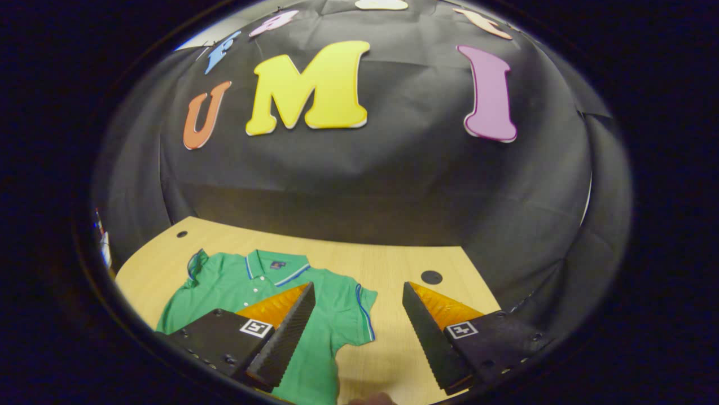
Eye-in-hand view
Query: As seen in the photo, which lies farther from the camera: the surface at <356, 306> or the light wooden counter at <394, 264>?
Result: light wooden counter at <394, 264>
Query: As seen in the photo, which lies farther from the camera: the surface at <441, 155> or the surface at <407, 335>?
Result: surface at <441, 155>
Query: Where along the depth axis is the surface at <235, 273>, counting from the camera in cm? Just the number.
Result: 31.8
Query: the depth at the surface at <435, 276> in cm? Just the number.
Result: 36.2
